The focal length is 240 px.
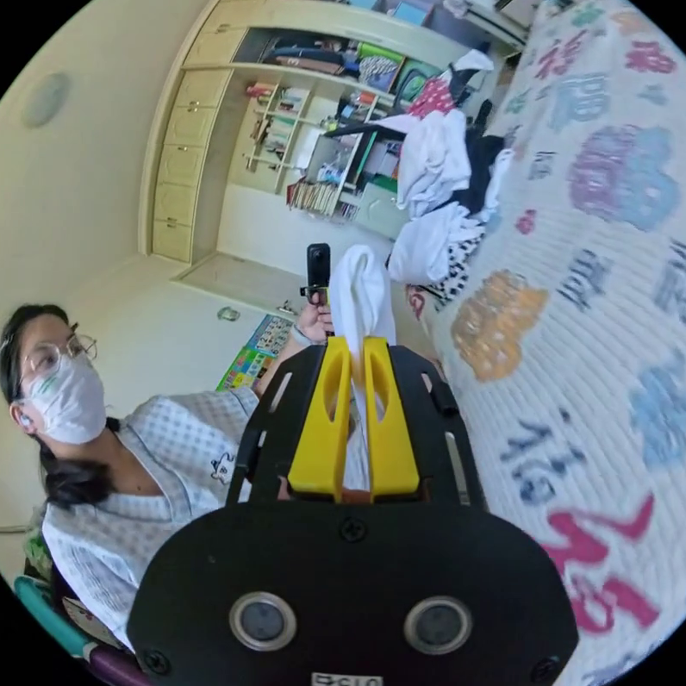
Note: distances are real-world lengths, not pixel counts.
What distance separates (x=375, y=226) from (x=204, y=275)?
171.5 cm

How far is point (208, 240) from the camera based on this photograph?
7.747ft

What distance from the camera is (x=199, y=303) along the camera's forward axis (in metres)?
1.81

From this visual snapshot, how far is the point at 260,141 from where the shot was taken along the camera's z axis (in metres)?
1.84

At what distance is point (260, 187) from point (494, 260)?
259.5 centimetres

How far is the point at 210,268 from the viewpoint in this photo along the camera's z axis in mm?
2297

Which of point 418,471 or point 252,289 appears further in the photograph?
point 252,289

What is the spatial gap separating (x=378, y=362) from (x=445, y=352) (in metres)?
0.42

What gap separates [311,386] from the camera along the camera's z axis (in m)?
0.09

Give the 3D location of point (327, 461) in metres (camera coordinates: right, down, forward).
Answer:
(-0.005, 0.034, 0.065)

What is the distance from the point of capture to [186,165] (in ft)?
5.27

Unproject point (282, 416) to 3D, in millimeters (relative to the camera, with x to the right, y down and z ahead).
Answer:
(-21, 25, 78)

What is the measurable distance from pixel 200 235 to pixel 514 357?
9.206ft

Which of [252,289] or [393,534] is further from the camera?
[252,289]

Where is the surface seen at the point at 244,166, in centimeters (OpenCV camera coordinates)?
(-105.4, -184.1, 204.0)

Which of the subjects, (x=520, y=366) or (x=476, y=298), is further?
(x=476, y=298)

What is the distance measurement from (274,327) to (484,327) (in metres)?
1.73

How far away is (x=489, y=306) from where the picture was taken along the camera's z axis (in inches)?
15.03

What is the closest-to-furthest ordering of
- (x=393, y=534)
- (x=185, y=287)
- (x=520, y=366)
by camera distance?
(x=393, y=534), (x=520, y=366), (x=185, y=287)

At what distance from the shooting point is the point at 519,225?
0.34 metres

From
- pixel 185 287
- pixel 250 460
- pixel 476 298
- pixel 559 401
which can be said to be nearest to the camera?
pixel 250 460

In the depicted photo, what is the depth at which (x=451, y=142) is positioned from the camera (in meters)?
0.38

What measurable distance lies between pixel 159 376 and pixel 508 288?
1639 millimetres
